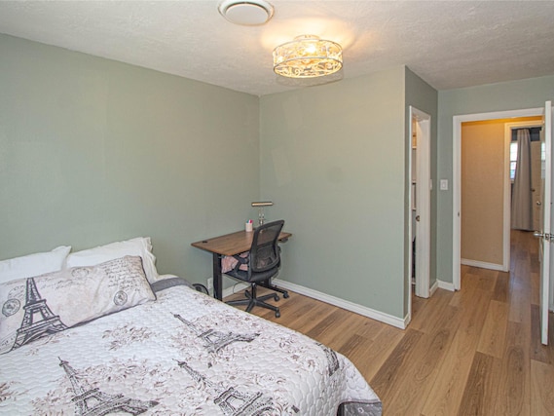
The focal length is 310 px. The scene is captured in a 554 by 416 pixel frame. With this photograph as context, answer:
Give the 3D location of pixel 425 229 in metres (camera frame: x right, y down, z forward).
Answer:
(1.70, 0.25, 3.53)

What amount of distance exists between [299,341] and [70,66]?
2513mm

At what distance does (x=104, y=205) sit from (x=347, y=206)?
2.24 meters

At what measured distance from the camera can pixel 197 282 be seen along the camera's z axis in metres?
3.31

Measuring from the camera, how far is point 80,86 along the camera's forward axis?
2390mm

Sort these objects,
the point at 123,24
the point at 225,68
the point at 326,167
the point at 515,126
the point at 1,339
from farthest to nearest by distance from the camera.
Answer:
1. the point at 515,126
2. the point at 326,167
3. the point at 225,68
4. the point at 123,24
5. the point at 1,339

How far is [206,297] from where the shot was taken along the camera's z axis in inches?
86.8

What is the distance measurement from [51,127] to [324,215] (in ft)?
8.36

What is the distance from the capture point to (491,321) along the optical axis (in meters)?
3.00

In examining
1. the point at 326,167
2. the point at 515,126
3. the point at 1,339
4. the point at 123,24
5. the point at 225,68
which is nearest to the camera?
the point at 1,339

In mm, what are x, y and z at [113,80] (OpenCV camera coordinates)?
(-1343, -1047, 2574)

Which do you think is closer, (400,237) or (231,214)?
(400,237)

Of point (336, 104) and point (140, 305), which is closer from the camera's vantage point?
point (140, 305)

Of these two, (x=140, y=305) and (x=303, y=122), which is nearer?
(x=140, y=305)

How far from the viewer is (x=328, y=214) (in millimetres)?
3408

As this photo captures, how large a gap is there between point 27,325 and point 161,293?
2.52ft

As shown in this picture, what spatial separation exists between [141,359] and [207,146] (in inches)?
89.7

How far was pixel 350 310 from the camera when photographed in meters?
3.28

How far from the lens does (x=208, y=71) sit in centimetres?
288

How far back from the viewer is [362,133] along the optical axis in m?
3.03

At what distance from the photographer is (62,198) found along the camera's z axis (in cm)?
233

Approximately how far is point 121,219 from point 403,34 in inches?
102

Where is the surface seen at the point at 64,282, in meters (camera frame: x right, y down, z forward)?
(-1.28, 0.45, 1.89)
